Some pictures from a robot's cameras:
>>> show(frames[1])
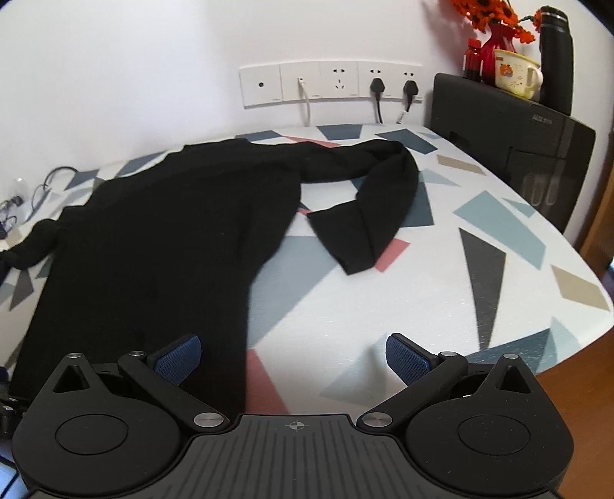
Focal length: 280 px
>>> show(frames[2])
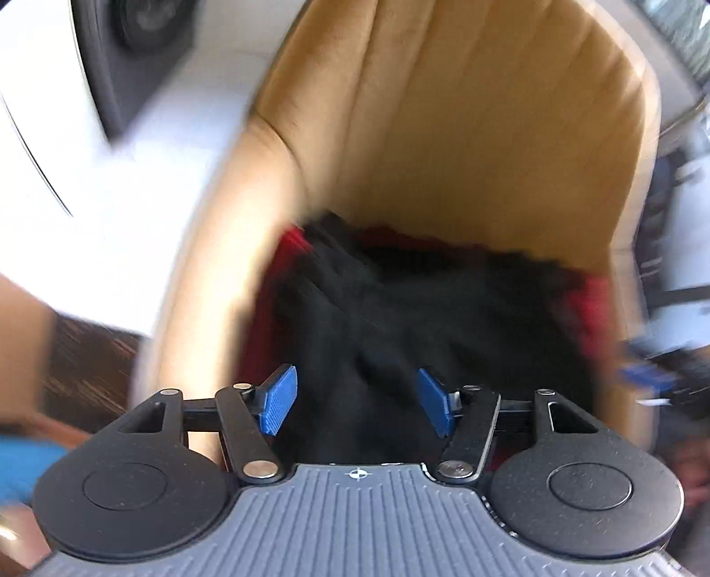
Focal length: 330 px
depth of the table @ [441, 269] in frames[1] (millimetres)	236
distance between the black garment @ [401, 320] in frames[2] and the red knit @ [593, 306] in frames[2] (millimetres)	249
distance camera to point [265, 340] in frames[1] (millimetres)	200
